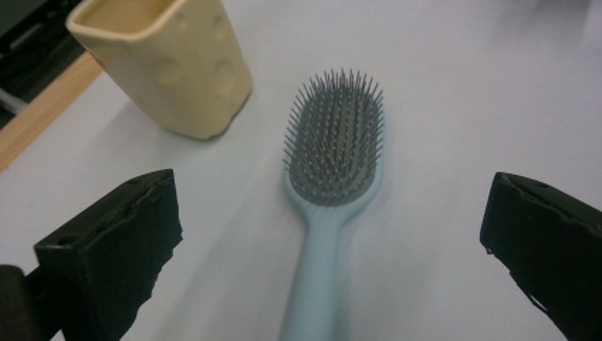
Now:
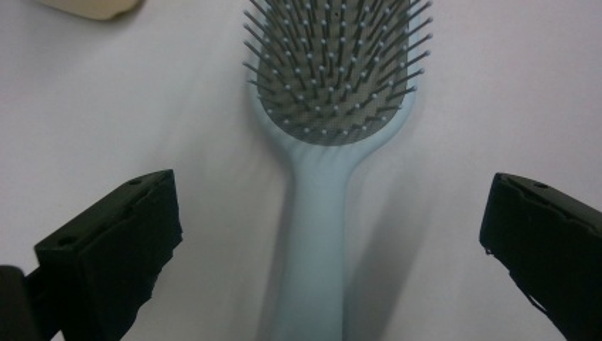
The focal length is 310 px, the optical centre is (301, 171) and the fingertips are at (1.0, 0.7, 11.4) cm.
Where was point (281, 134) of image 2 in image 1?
[301, 200]
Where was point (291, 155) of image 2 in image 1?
[306, 213]
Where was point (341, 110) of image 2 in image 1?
[336, 185]
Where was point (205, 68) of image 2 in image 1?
[258, 166]
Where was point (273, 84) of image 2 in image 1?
[297, 172]
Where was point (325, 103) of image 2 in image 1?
[328, 182]
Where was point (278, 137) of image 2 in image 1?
[299, 202]
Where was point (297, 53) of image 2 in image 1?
[311, 154]
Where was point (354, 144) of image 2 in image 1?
[344, 205]
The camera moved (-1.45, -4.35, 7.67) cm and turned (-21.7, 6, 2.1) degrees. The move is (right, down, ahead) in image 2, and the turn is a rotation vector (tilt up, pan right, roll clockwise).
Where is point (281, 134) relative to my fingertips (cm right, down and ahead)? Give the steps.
In image 1: (301, 200)
Lens distortion: small
Without the rotation = (301, 200) rotated by (21.7, -6, -2.1) degrees = (266, 80)
Shift in y = 80 - 134 = -54 px
Pixels from centre = 80 - 171 = -91 px
Depth = (focal length * move down - pixels from centre * move ahead) / shift = (310 * (-4.35) - (-91) * 7.67) / (-54) = (-1348.5 - (-697.97)) / (-54) = -650.53 / (-54) = 12.0 cm
Right of the camera = (x - centre x) * depth / focal length = (281 - 301) * 12.0 / 310 = -0.8 cm
Down from the camera = (y - centre y) * depth / focal length = (134 - 171) * 12.0 / 310 = -1.4 cm
Offset = (right, down, depth) - fingertips = (-0.8, -1.4, 12.0) - (1.0, 0.7, 11.4) = (-1.8, -2.1, 0.6) cm
Would the fingertips close on that exact spot? no
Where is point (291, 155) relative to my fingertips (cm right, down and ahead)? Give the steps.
In image 1: (306, 213)
Lens distortion: small
Without the rotation = (306, 213) rotated by (21.7, -6, -2.1) degrees = (272, 94)
Shift in y = 94 - 155 = -61 px
Pixels from centre = 94 - 171 = -77 px
Depth = (focal length * move down - pixels from centre * move ahead) / shift = (310 * (-4.35) - (-77) * 7.67) / (-61) = (-1348.5 - (-590.59)) / (-61) = -757.91 / (-61) = 12.4 cm
Right of the camera = (x - centre x) * depth / focal length = (291 - 301) * 12.4 / 310 = -0.4 cm
Down from the camera = (y - centre y) * depth / focal length = (155 - 171) * 12.4 / 310 = -0.6 cm
Offset = (right, down, depth) - fingertips = (-0.4, -0.6, 12.4) - (1.0, 0.7, 11.4) = (-1.4, -1.3, 1.0) cm
Would the fingertips close on that exact spot? maybe
